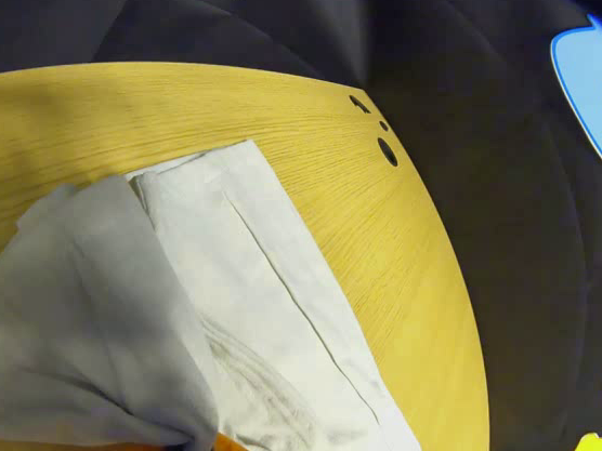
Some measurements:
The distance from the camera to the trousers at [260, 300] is 210 mm.
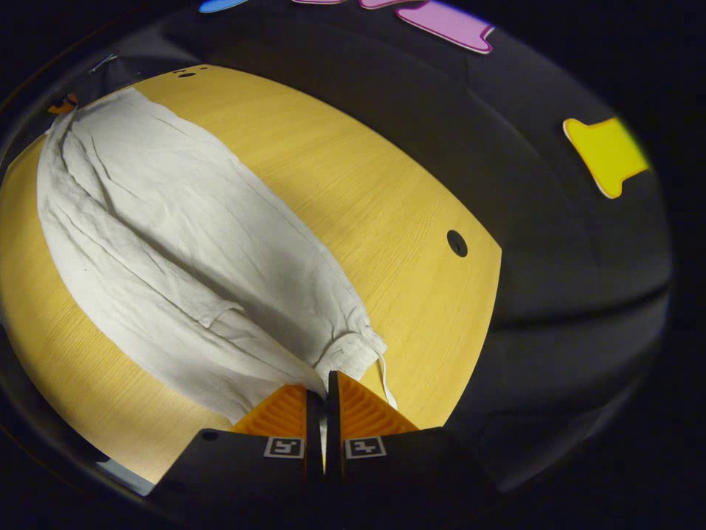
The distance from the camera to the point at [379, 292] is 239 mm.
